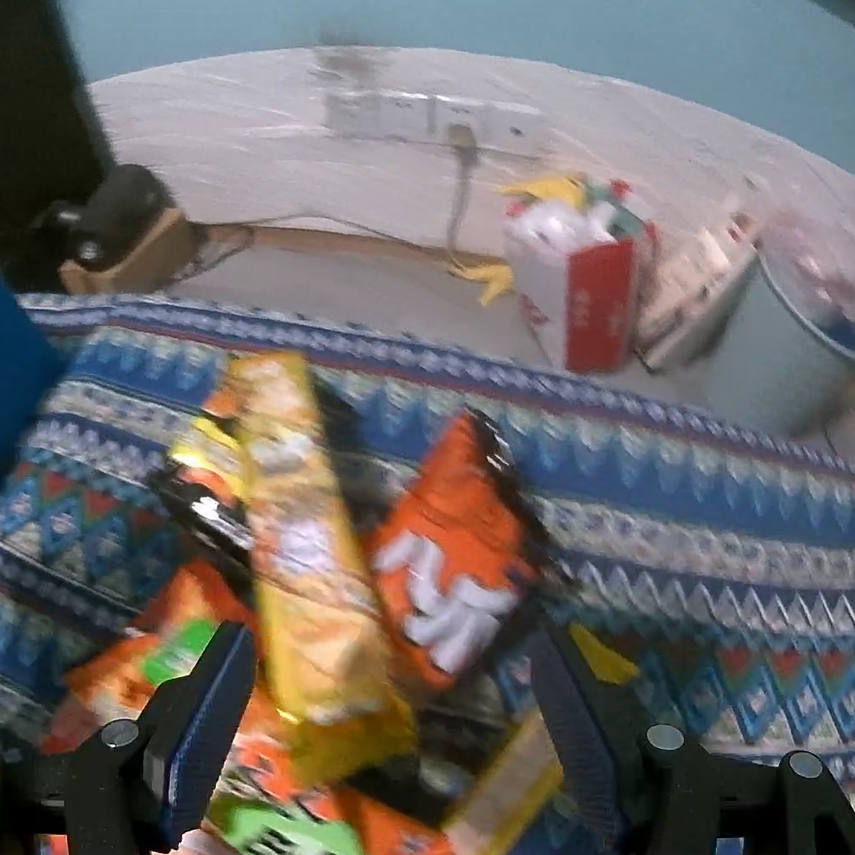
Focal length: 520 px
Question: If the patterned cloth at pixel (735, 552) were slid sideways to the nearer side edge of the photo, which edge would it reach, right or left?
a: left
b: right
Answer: b

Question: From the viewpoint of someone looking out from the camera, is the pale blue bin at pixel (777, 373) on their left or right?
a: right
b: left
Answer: a

